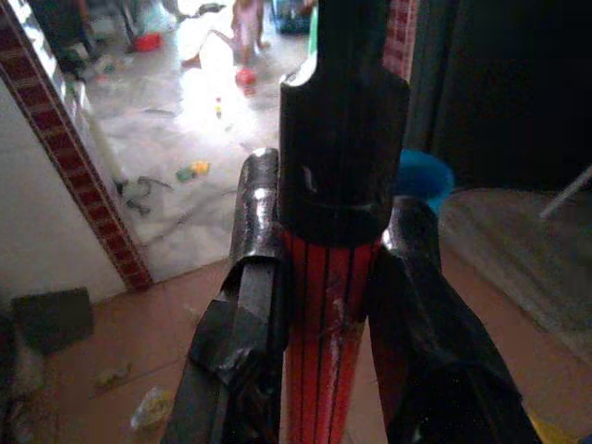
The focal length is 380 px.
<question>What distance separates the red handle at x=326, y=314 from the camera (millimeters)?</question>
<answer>82mm</answer>
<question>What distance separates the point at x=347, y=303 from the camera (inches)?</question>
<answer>3.2in</answer>
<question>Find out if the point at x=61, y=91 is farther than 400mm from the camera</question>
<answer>Yep</answer>
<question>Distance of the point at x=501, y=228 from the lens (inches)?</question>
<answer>46.0in</answer>
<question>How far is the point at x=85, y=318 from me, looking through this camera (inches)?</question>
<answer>39.1in</answer>
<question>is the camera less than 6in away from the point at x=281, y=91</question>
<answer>Yep</answer>
